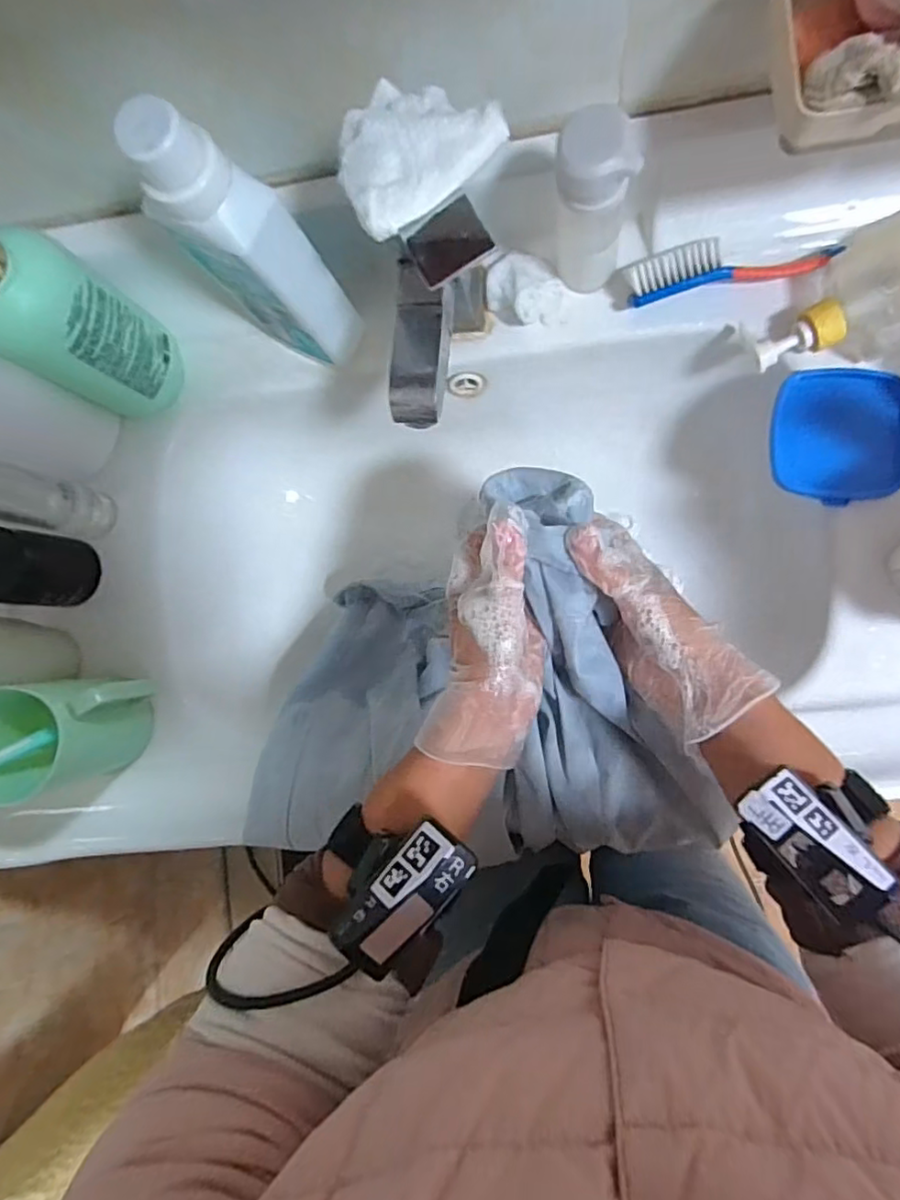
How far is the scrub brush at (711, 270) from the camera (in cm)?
44.1
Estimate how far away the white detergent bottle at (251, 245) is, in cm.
38.7
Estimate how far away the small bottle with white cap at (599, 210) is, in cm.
39.9
